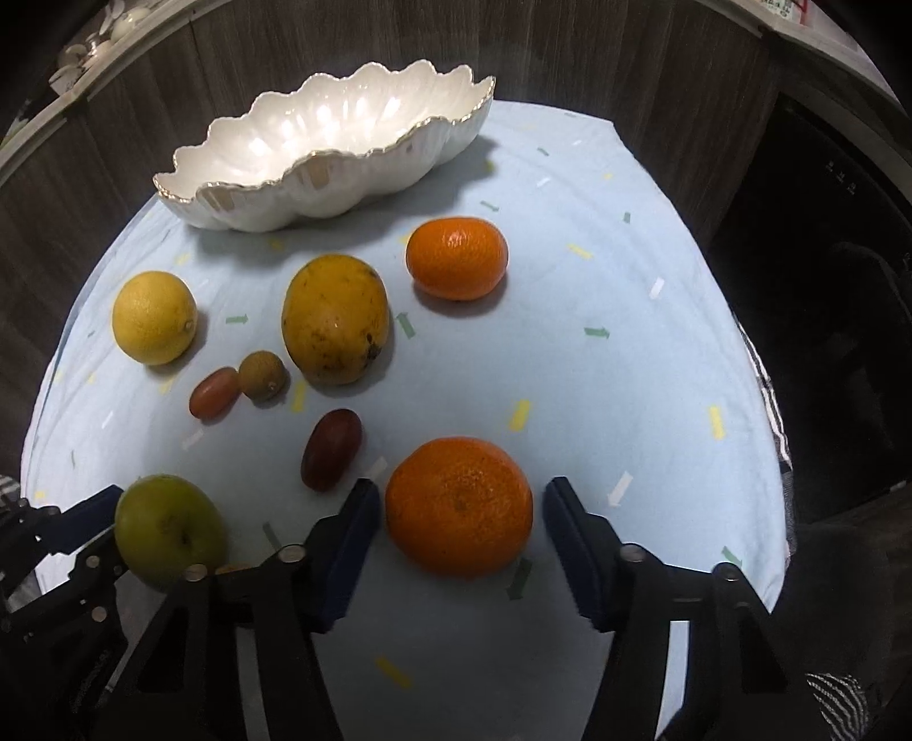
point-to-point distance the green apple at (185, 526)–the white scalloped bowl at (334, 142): 34 centimetres.
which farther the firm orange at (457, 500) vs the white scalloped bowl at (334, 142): The white scalloped bowl.
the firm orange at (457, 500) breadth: 4 centimetres.
